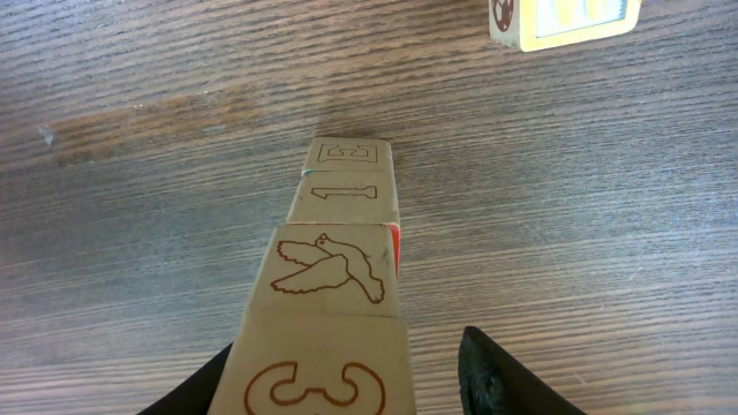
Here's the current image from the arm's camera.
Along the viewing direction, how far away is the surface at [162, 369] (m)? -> 0.224 meters or so.
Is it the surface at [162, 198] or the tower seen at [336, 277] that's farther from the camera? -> the surface at [162, 198]
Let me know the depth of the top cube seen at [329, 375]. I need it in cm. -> It's roughly 5.9 centimeters from the lens.
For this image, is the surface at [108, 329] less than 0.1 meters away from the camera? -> No.
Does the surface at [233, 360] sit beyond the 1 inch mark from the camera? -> Yes.
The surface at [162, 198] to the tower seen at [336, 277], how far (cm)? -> Approximately 11.9 centimeters.
